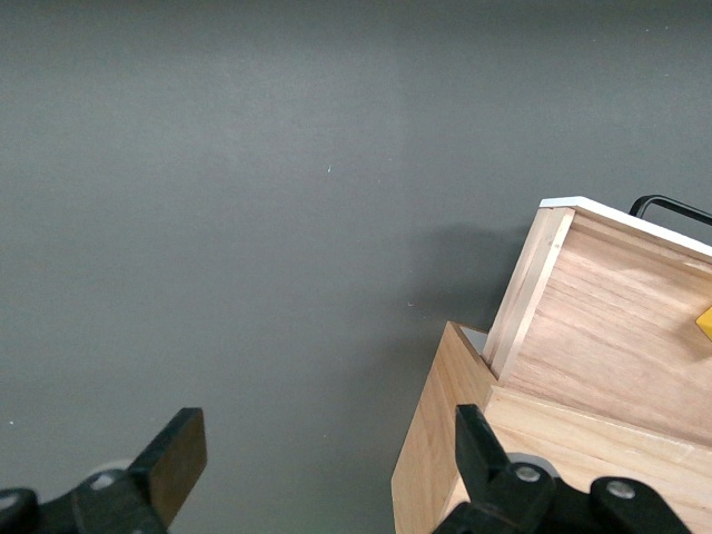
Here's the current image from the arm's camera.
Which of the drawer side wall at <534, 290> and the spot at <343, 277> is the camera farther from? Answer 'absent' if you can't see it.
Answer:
spot at <343, 277>
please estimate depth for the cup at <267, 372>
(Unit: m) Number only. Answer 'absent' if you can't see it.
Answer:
absent
